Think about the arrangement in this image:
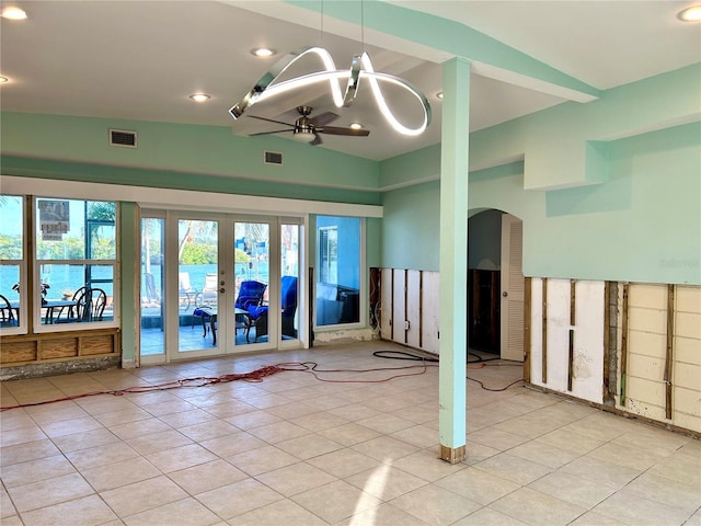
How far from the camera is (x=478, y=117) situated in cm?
554

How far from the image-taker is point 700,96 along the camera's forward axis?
382cm

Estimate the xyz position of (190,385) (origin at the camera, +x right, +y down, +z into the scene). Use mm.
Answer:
(-1868, 1422, 5582)

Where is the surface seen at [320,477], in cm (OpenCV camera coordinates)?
(-21, 149, 333)

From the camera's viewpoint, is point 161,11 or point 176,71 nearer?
point 161,11

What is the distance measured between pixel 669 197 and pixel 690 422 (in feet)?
6.42

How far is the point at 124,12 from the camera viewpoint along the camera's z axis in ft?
10.7

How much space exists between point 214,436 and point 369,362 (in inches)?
125

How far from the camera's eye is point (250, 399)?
508 centimetres

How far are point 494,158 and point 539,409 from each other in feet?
9.46

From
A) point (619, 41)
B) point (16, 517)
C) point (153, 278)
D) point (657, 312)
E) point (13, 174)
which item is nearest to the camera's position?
point (16, 517)

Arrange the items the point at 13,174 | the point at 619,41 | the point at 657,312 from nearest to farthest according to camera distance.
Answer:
the point at 619,41
the point at 657,312
the point at 13,174

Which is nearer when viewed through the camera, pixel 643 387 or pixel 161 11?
pixel 161 11

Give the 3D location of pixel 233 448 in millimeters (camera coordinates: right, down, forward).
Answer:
(-926, 1474, 3807)

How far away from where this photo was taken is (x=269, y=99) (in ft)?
15.7

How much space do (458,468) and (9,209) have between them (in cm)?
565

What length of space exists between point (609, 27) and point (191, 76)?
11.6 feet

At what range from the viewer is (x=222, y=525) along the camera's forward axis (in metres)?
2.73

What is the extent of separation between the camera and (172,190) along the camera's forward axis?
6484mm

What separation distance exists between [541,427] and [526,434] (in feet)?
0.84

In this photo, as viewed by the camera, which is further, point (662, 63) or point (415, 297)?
point (415, 297)

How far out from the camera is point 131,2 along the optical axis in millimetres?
3143

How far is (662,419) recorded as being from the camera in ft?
14.1
